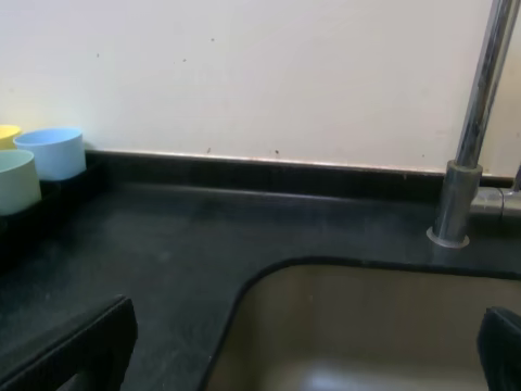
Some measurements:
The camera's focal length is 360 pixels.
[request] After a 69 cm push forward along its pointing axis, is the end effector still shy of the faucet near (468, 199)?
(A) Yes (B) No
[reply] (B)
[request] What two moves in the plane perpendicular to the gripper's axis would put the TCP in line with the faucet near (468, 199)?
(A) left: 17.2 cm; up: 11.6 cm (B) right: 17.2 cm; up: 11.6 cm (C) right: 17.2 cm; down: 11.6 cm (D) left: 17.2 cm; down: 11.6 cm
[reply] (C)
